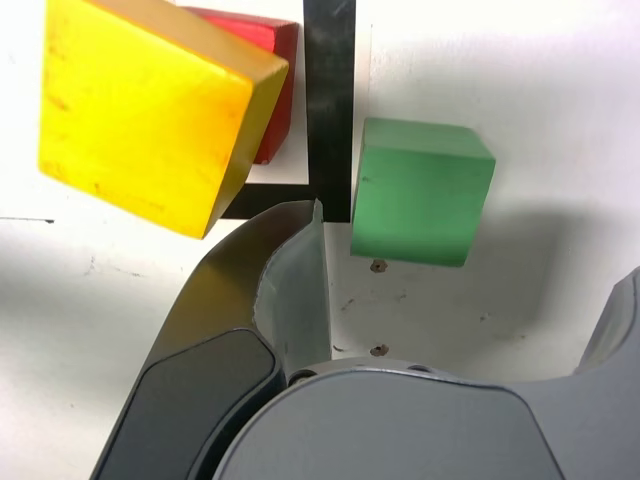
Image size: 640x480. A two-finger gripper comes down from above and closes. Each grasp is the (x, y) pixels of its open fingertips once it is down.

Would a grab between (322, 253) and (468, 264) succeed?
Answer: No

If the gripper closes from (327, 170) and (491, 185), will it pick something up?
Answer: Yes

